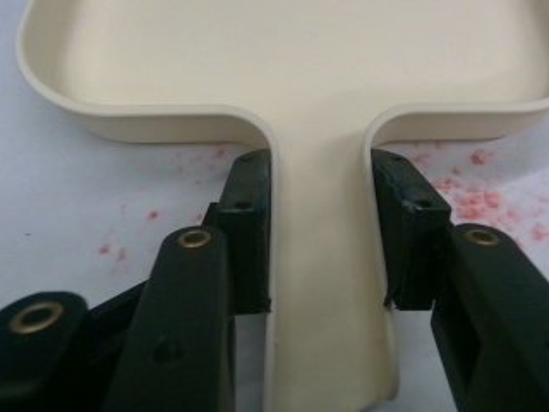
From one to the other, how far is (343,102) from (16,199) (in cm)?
10.3

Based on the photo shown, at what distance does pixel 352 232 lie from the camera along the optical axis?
0.319 ft

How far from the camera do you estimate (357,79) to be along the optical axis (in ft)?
0.381

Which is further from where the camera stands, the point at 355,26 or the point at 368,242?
the point at 355,26

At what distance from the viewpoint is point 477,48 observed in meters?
0.118

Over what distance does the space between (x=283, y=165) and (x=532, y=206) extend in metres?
0.076

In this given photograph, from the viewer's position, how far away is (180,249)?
0.232ft

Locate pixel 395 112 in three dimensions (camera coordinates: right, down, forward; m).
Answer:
(0.031, -0.024, 0.094)

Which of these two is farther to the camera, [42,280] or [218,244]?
[42,280]

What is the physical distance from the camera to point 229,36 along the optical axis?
127 mm

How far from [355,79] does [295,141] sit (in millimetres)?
30

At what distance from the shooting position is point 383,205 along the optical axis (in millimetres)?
87

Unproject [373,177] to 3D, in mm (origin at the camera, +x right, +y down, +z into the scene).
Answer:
(25, -7, 92)

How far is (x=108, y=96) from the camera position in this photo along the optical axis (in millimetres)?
119

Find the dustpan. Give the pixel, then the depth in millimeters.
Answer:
[313, 71], 118 millimeters

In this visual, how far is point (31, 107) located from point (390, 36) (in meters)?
0.117

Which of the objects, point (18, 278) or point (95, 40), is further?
point (95, 40)

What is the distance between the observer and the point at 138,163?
0.359 ft
